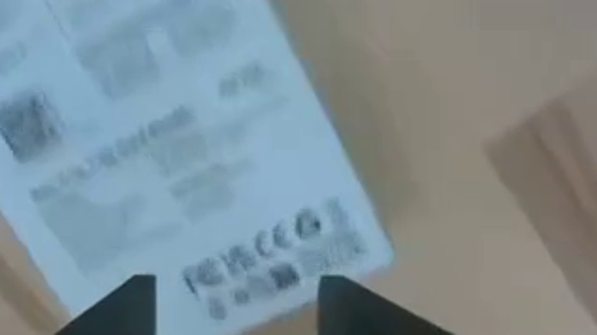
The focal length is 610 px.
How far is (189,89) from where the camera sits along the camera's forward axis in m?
0.162

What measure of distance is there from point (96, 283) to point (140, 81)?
61 millimetres

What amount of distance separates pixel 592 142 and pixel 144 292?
136 mm

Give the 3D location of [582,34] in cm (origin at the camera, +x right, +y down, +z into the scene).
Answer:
(7.1, -3.4, 17.3)

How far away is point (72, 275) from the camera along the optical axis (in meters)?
0.172

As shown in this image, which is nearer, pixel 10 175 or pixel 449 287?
pixel 10 175

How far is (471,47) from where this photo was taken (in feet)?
0.558

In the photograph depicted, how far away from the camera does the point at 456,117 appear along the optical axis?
0.572 ft

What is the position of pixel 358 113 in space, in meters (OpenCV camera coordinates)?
(0.015, -0.014, 0.171)

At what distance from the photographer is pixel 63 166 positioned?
16.4 centimetres

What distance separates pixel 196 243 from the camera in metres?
0.174

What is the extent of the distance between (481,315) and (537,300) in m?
0.016

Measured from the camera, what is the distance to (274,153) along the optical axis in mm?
170

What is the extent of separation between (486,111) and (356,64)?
0.037 metres

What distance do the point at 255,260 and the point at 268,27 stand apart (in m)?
0.065

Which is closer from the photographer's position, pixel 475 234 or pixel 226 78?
pixel 226 78

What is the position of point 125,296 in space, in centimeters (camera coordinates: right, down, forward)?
(-2.7, 2.0, 9.1)

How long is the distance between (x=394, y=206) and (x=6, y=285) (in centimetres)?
11.6

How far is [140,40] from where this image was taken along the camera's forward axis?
157 millimetres

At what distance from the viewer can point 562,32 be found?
17.2 cm
